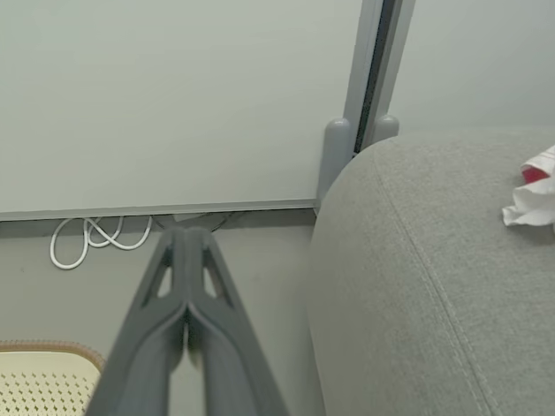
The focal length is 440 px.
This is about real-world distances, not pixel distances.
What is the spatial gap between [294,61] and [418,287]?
0.44 metres

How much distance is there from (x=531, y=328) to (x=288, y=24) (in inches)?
19.80

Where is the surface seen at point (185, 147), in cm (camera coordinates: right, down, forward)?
(-15.5, -10.2, 71.6)

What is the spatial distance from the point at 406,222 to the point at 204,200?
479 mm

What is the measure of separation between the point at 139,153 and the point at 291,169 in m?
0.27

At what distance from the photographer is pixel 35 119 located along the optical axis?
25.07 inches

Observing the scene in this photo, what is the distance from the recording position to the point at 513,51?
2.341 feet

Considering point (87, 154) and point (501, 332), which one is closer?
point (501, 332)

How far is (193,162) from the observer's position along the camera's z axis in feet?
2.41

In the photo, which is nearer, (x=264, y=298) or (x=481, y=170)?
(x=481, y=170)

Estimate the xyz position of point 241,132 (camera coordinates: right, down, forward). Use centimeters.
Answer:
(-6.0, -12.5, 71.7)

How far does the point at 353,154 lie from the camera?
792 mm

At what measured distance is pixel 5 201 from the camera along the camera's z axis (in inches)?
28.18

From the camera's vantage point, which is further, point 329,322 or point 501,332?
point 329,322

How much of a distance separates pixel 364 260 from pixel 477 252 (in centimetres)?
8.9

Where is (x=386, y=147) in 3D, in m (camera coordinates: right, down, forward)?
(0.107, -0.060, 0.467)

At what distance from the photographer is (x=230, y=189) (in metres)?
0.78

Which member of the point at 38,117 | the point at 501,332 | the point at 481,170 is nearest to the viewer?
the point at 501,332

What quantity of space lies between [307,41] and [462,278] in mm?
451

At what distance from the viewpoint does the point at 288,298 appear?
28.94 inches

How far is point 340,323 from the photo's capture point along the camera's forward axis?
410mm

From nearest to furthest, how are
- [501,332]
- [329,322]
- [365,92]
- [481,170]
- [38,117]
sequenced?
[501,332] < [481,170] < [329,322] < [38,117] < [365,92]

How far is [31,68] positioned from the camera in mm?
590
